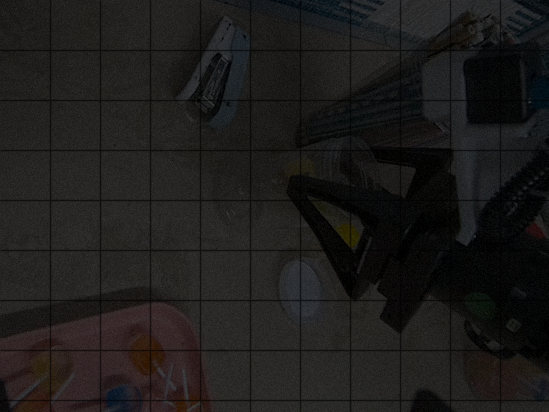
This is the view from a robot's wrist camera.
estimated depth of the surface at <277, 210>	41 centimetres
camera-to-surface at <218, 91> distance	37 centimetres
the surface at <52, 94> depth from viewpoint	30 centimetres
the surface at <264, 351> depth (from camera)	36 centimetres
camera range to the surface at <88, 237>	29 centimetres
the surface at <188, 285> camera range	33 centimetres
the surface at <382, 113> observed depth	39 centimetres
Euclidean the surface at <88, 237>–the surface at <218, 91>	16 centimetres
